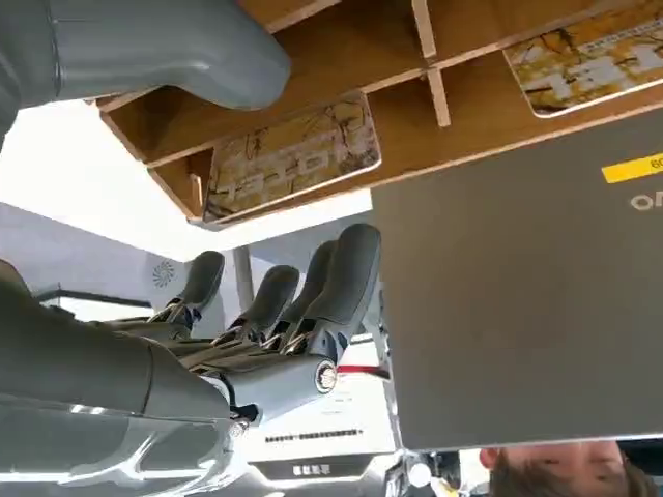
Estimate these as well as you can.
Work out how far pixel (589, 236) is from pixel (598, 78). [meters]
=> 0.179
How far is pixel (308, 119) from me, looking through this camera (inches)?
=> 5.6
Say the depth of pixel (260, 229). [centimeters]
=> 56.3
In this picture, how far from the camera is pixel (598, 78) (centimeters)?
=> 10.9
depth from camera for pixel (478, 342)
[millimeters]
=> 260
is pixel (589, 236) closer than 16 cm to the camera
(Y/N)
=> N.
